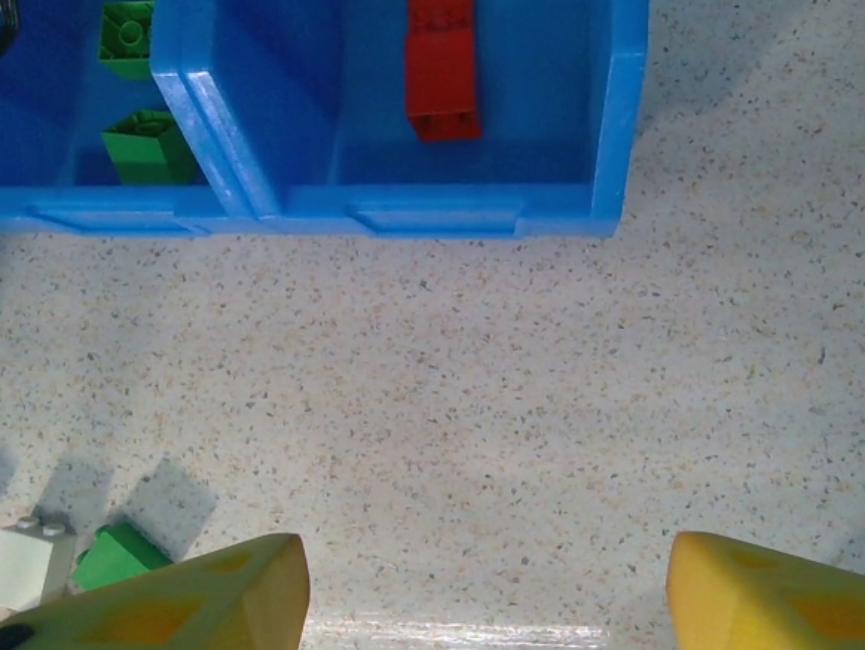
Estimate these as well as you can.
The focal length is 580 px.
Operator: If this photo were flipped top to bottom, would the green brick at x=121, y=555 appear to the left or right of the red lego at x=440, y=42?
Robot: left
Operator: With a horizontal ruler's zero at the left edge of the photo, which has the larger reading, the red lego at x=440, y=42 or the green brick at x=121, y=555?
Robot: the red lego
